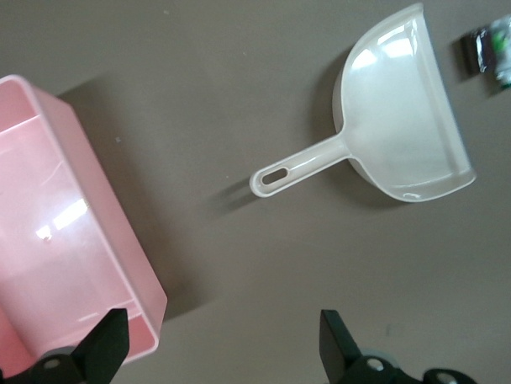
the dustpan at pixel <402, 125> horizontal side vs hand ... right
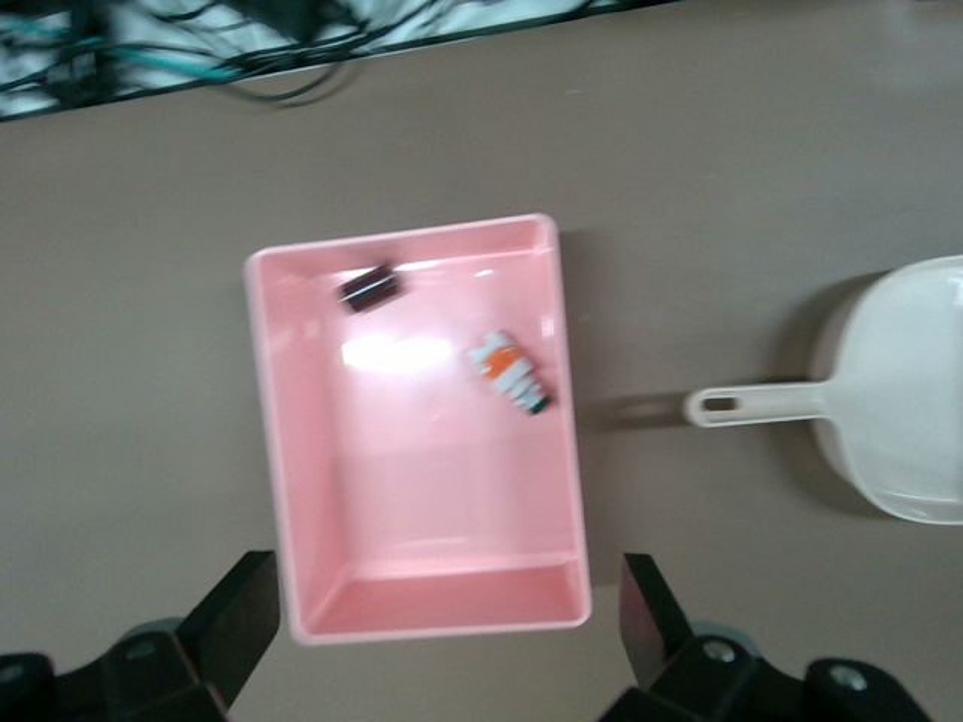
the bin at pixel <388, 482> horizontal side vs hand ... left
